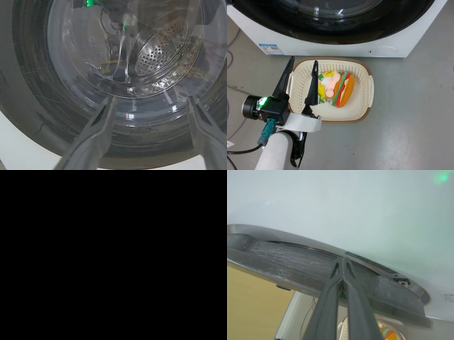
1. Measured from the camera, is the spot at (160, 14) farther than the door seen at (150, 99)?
no
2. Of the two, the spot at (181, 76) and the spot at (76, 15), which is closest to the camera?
the spot at (76, 15)
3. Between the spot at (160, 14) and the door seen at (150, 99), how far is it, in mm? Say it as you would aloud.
one hundred sixty-seven millimetres
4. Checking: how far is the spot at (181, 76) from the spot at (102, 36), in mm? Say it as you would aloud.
one hundred seventy-two millimetres
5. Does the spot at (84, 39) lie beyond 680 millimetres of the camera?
no
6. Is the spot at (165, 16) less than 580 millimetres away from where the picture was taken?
yes
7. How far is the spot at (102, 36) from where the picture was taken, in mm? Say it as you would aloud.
three hundred seventeen millimetres
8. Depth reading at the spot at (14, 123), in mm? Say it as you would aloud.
three hundred twenty-seven millimetres
